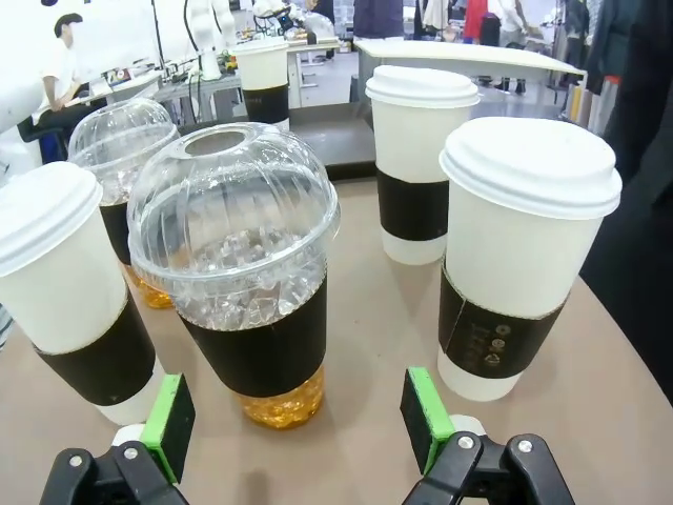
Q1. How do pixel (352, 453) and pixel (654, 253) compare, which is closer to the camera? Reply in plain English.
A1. Pixel (352, 453) is the nearer one.

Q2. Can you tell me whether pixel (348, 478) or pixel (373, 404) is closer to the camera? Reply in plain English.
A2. Pixel (348, 478), I think.

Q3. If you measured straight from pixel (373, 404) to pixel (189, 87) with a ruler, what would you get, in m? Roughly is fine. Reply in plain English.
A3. Just about 2.24m.

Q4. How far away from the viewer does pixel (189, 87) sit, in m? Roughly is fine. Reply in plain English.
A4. Roughly 1.96m from the viewpoint.

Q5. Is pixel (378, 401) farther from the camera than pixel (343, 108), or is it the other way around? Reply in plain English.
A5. It would be pixel (343, 108).

